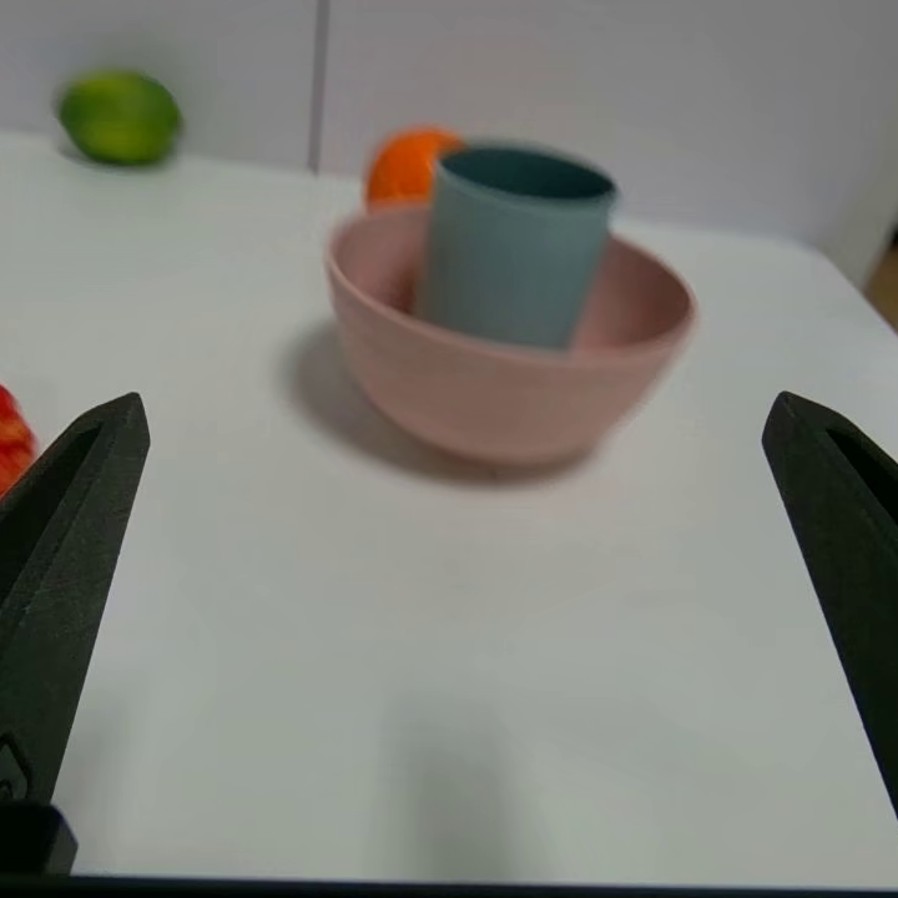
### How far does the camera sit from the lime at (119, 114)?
562 mm

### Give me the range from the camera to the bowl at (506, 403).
286 mm

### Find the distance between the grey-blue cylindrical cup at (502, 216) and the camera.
289 mm

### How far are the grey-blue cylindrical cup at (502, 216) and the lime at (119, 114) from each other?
386 mm

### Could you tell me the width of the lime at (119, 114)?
84 mm

